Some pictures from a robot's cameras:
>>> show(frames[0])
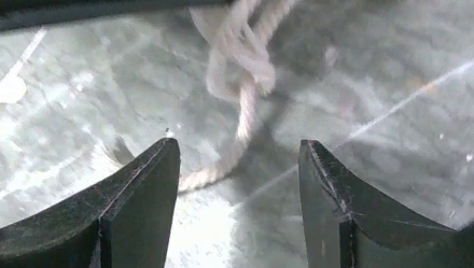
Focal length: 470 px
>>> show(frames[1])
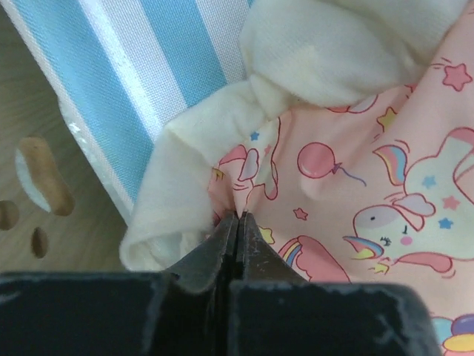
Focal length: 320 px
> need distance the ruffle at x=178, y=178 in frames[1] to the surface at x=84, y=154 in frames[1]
7.5 centimetres
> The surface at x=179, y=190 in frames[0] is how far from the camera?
17.8 centimetres
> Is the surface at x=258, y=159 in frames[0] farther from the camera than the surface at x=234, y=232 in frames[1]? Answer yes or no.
yes
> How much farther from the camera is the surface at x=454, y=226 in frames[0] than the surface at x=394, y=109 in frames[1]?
2.5 centimetres
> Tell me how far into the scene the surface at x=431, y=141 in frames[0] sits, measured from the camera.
14.7 centimetres
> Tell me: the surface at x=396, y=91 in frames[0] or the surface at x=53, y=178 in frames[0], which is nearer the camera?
the surface at x=396, y=91 in frames[0]
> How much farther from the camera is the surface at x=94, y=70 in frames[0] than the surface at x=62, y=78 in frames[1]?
8.3 centimetres
